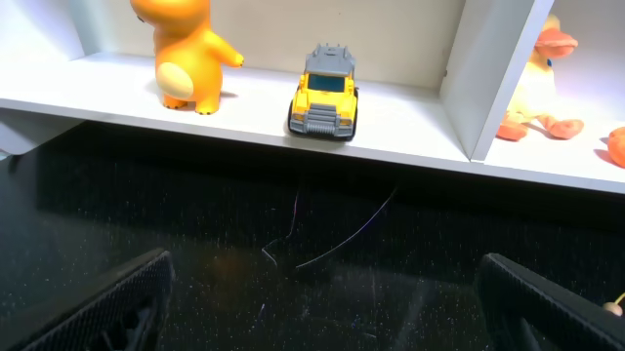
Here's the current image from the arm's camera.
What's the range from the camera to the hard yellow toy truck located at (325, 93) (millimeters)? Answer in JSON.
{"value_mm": 277}
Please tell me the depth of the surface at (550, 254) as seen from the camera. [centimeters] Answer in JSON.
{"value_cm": 32.2}
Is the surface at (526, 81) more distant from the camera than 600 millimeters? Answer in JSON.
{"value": false}
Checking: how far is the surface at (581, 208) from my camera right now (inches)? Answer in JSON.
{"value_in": 15.3}
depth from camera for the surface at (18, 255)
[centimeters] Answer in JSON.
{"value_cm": 28.4}
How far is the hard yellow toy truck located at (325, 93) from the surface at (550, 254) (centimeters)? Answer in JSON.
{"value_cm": 28.3}
